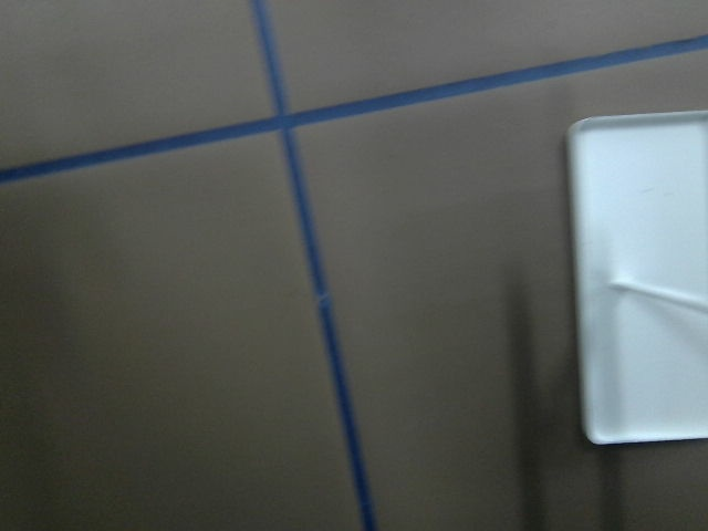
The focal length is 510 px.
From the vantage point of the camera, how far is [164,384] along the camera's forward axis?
396mm

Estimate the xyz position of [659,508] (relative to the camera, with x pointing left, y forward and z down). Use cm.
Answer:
(-23.7, 39.7, 18.6)

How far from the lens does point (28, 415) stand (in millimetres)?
400

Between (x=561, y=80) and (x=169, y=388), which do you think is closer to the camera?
(x=561, y=80)

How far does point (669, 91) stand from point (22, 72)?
0.474 metres

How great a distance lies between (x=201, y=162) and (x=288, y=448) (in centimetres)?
22.7

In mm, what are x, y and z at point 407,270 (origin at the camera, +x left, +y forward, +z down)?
(-40, 385, 1)

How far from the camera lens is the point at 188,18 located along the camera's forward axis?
1.225ft

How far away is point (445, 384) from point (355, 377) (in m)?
0.068

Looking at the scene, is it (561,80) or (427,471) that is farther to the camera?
(427,471)

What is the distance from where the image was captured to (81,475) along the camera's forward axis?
1.322 ft

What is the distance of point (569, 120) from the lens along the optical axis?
0.374 metres

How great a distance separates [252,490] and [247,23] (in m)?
0.352

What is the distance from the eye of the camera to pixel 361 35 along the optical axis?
14.65 inches

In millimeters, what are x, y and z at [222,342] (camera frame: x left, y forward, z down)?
(100, 392, 56)

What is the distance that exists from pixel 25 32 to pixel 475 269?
375mm

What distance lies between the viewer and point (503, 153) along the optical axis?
37.7 centimetres

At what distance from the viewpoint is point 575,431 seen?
392 millimetres

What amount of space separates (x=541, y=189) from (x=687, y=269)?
0.124 m

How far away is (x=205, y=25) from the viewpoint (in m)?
0.374
